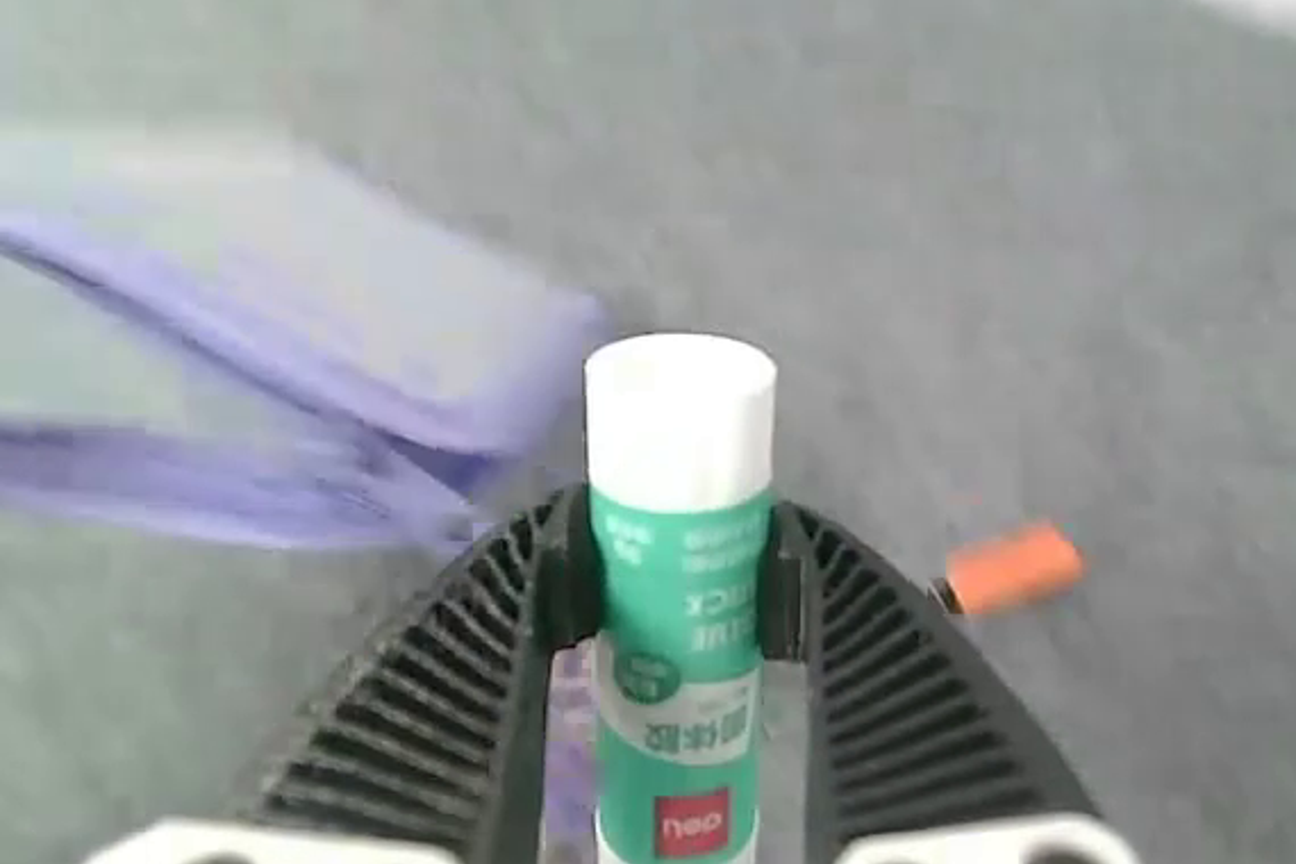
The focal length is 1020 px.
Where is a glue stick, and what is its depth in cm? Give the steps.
Location: (678, 414)
Opposite edges: (605, 619), (756, 619)
Span in pixels = 756 - 605 = 151 px
Actual span ~ 1.8 cm
Depth = focal length * actual span / span in pixels = 1020 * 1.8 / 151 = 12.2 cm
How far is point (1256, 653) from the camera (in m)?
0.311
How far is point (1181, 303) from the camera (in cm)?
37.9
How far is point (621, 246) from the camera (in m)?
0.386
